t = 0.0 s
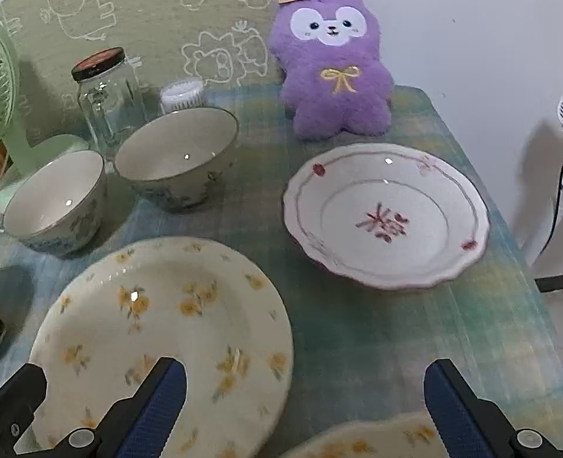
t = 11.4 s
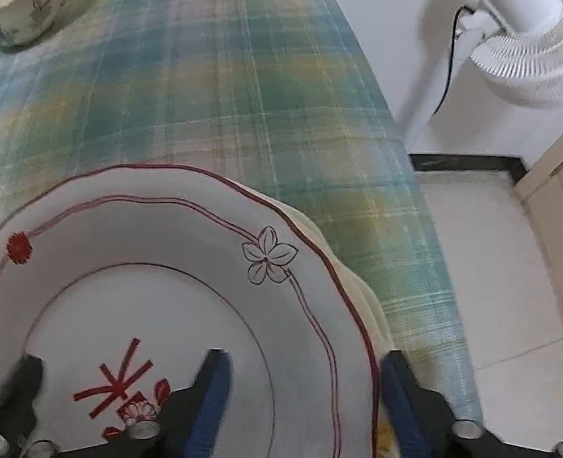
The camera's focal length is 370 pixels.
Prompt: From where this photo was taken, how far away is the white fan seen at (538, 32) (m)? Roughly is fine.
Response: The white fan seen at (538, 32) sits about 0.38 m away.

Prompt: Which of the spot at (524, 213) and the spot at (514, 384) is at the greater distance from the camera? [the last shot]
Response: The farther one is the spot at (524, 213).

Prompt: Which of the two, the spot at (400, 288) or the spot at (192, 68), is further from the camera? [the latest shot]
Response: The spot at (192, 68) sits farther back.

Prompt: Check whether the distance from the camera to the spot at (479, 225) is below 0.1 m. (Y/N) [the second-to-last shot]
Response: N.

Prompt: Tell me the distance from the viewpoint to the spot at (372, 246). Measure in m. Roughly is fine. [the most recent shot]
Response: Maybe 0.19 m.

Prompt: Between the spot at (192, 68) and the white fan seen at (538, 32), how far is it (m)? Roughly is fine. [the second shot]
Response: My estimate is 0.48 m.

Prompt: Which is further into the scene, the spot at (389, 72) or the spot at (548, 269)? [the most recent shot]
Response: That's the spot at (548, 269).

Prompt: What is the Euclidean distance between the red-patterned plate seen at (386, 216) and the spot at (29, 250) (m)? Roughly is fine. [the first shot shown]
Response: Somewhere around 0.40 m.

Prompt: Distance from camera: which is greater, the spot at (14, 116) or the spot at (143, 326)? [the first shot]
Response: It would be the spot at (14, 116).

